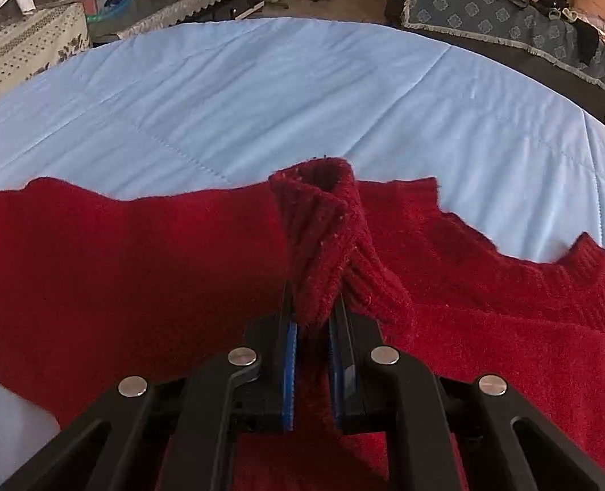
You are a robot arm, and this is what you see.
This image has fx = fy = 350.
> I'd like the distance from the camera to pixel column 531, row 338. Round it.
Pixel column 531, row 338 sits about 16 cm away.
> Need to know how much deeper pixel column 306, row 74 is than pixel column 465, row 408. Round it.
It's 26 cm deeper.
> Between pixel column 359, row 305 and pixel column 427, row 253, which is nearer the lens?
pixel column 359, row 305
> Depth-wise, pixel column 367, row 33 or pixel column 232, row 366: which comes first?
Pixel column 232, row 366 is nearer.
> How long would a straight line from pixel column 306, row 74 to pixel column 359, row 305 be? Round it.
Close to 29 cm.
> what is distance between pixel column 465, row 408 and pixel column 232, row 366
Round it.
Just about 5 cm.
